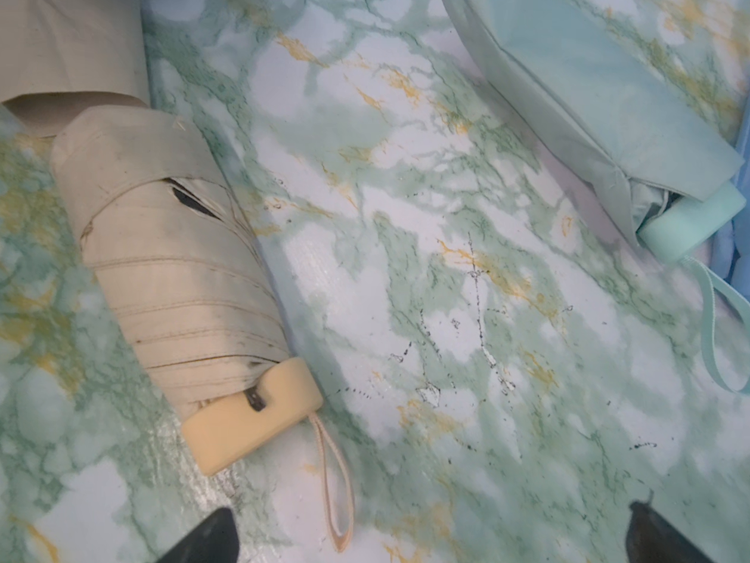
**Is the beige umbrella near (180, 275) less than 20 centimetres from where the fingers end? True or false?**
True.

**The gripper should point straight at the empty beige sleeve near (49, 46). How far must it move in each in-plane direction? Give it in centimetres. No need to be exact. Don't use digits.**
Eighteen centimetres to the left, eleven centimetres up.

**how far forward along the tool axis is the empty beige sleeve near (49, 46) relative to the finger tips
Give it in centimetres. No need to be exact. Don't use digits.**
Sixteen centimetres.

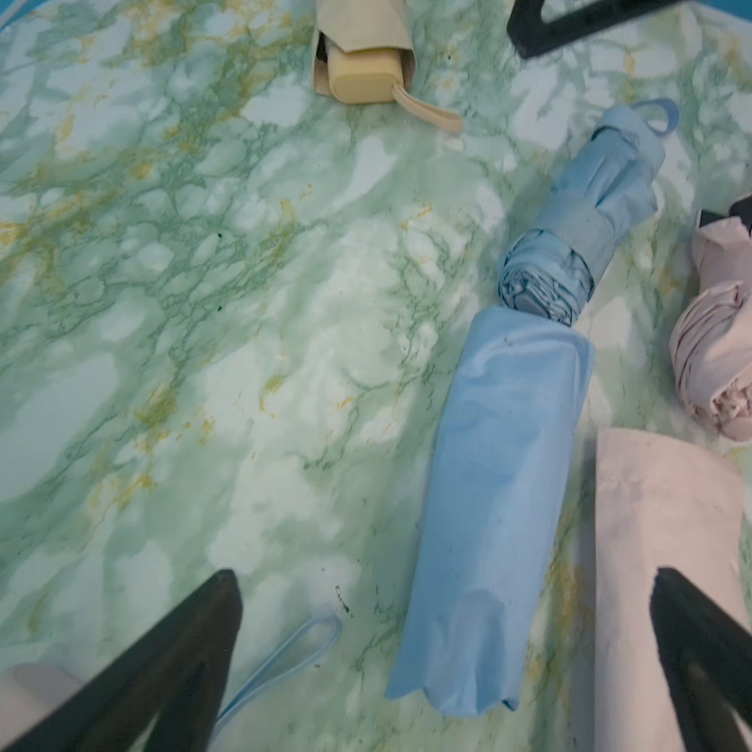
**Is the smooth pink fabric sleeve near (662, 508) less than 6 centimetres from where the fingers end? True or false?**
False.

**how far forward along the tool axis is the smooth pale blue fabric sleeve near (499, 496) relative to the finger tips
Give it in centimetres. No need to be exact. Don't use digits.**
Seven centimetres.

